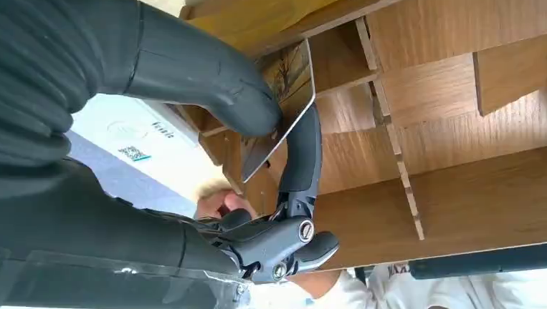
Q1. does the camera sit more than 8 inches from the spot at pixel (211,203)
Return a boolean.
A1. true

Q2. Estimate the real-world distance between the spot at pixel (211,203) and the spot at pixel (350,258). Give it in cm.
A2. 24.9 centimetres

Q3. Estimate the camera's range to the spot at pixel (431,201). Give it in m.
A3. 0.211 metres

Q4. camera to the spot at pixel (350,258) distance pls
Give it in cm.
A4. 21.8 centimetres

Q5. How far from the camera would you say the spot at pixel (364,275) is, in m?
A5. 0.827 metres

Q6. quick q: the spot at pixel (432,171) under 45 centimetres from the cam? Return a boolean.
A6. true

